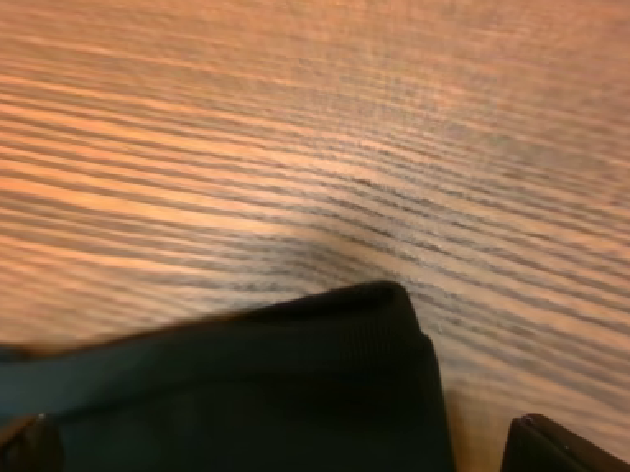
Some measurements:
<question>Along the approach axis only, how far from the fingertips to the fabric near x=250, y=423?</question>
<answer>3.7 cm</answer>
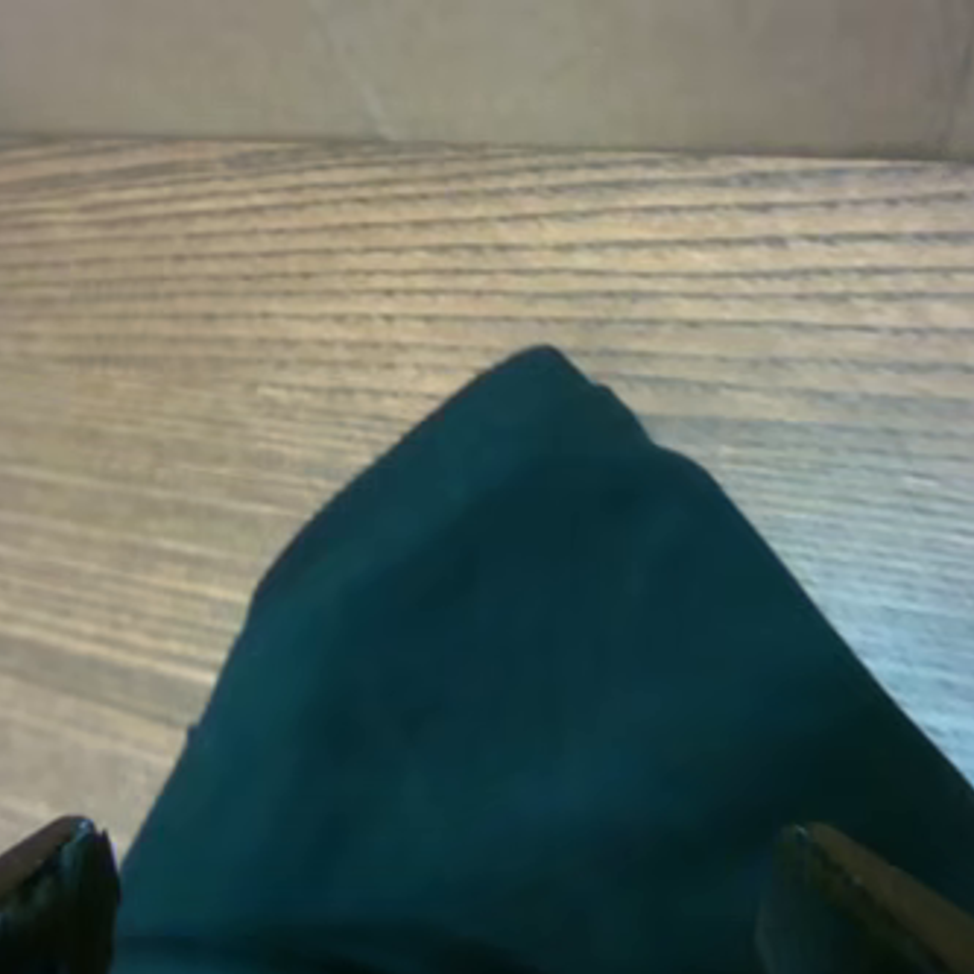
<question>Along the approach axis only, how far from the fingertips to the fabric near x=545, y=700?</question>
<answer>9.4 cm</answer>
